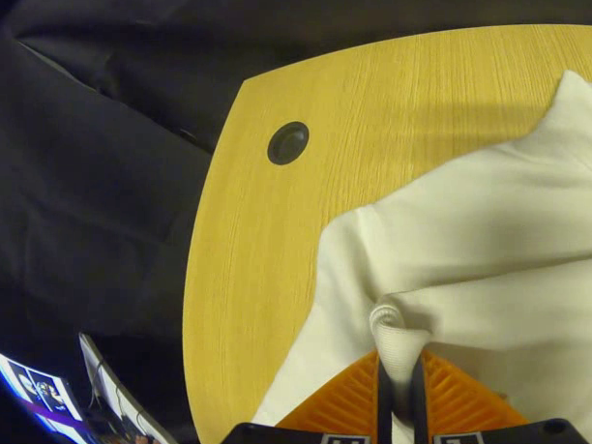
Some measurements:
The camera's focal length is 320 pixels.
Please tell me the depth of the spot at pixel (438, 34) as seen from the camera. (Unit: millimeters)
roughly 263 mm
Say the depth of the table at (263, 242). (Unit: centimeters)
roughly 31.2 cm
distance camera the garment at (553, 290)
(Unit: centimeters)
roughly 12.9 cm
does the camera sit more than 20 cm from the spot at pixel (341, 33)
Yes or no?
yes
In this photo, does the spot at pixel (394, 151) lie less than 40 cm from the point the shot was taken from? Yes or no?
yes
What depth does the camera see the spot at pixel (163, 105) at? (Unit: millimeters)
roughly 572 mm
